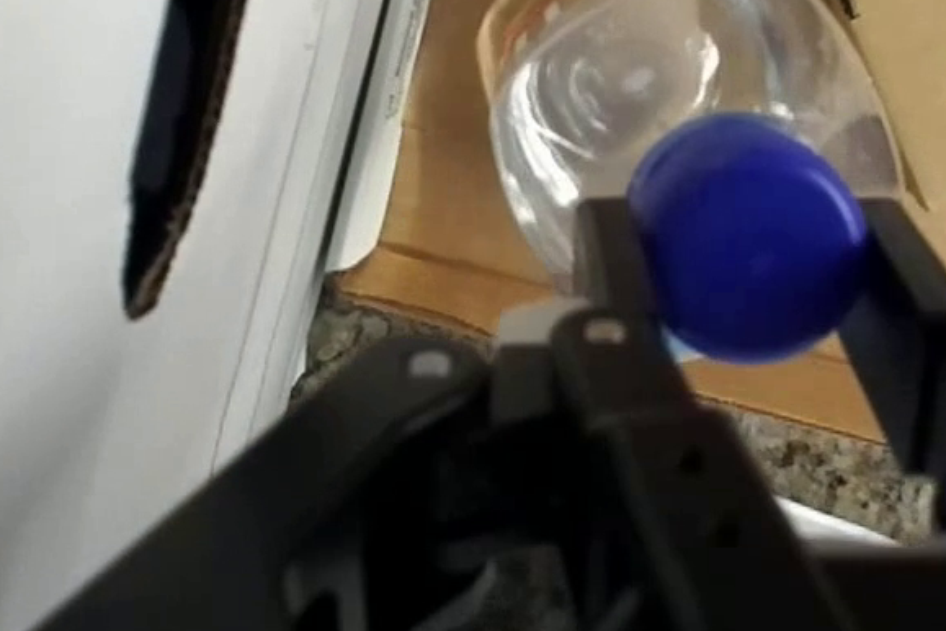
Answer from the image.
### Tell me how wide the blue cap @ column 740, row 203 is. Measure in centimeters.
Just about 2.7 cm.

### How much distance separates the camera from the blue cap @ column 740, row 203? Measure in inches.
Approximately 5.9 in.

